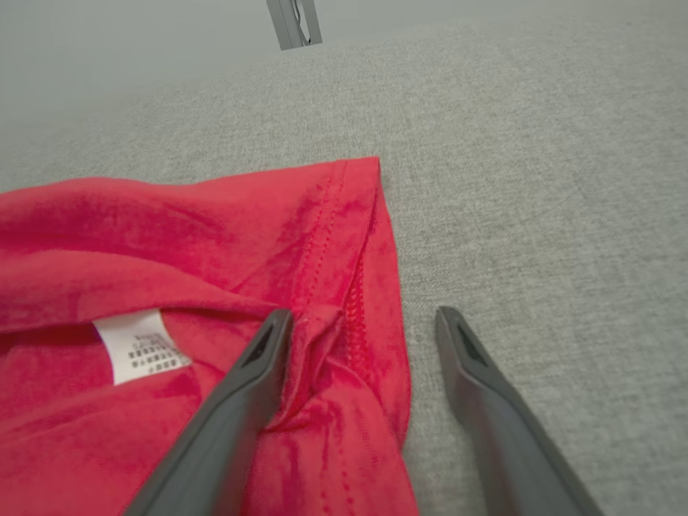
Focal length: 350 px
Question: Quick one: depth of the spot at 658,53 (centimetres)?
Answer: around 17.9 cm

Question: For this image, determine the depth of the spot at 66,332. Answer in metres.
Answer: around 0.112 m

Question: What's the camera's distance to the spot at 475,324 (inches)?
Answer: around 3.8 in

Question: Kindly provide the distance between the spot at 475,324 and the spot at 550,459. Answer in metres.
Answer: around 0.042 m

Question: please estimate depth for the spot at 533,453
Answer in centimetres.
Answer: around 5.9 cm

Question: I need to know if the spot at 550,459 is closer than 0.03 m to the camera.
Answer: nope

